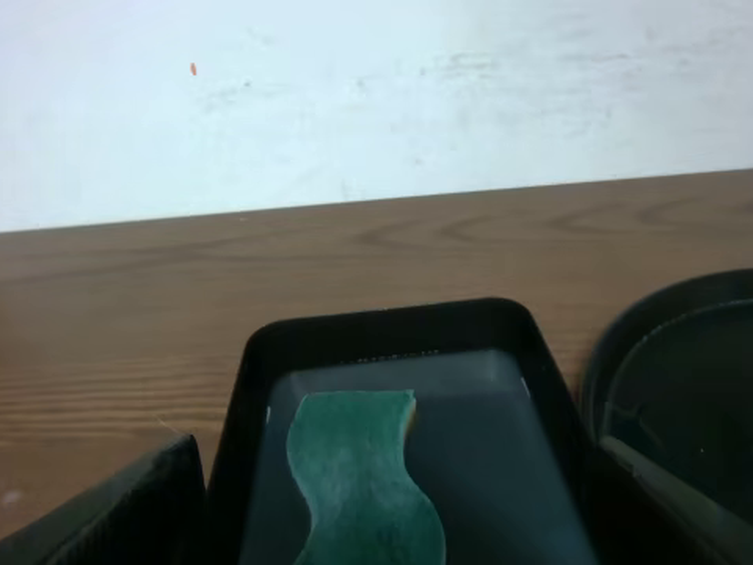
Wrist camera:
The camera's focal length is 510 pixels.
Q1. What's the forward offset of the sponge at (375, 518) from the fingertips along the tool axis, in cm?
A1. 9.0 centimeters

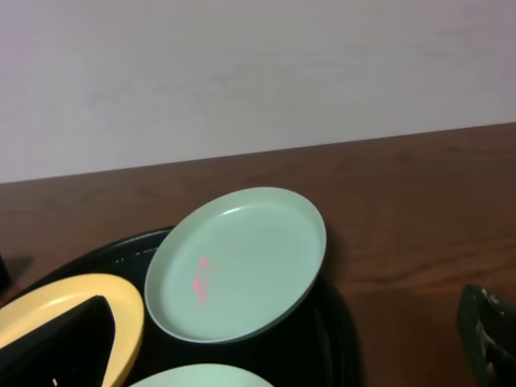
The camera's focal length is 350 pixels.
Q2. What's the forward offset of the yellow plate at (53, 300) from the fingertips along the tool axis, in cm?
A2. 20.5 centimeters

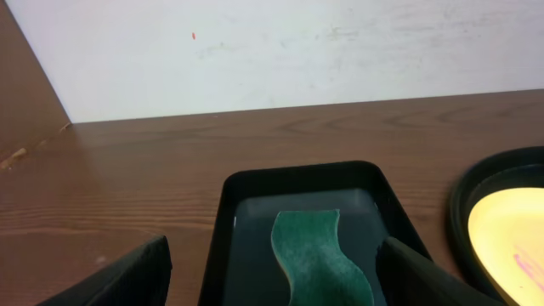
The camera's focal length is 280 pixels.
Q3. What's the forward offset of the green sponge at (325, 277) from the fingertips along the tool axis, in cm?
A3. 8.7 centimeters

